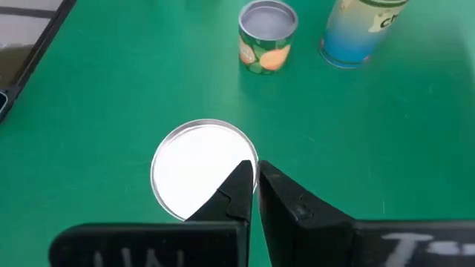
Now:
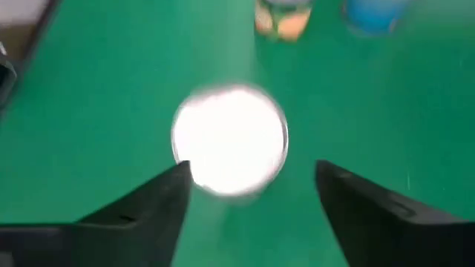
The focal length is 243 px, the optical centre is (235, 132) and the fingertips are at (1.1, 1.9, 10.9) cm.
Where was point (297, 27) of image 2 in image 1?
[278, 60]
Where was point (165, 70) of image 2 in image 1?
[151, 100]
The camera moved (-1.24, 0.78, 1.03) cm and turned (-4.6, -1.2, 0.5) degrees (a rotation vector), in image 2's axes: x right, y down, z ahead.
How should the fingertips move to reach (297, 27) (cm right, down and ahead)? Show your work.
In image 1: (278, 60)
Lens distortion: small
Without the rotation = (278, 60) rotated by (4.6, 1.2, -0.5) degrees = (284, 37)
Parallax in x = 284 − 297 = -13 px
Pixels from centre = 284 − 235 = 49 px
Depth = (focal length × move right − pixels from centre × move ahead) ÷ parallax = (243 × (-1.24) − 49 × 1.03) ÷ (-13) = (-301.32 − 50.47) ÷ (-13) = -351.79 ÷ (-13) = 27.1 cm
Right of the camera = (x − centre x) × depth ÷ focal length = (297 − 235) × 27.1 ÷ 243 = 6.9 cm
Down from the camera = (y − centre y) × depth ÷ focal length = (27 − 132) × 27.1 ÷ 243 = -11.7 cm
From the fingertips = (right, down, depth) − fingertips = (6.9, -11.7, 27.1) − (1.1, 1.9, 10.9) = (5.8, -13.6, 16.2) cm
Would closing now pinch that exact spot? no
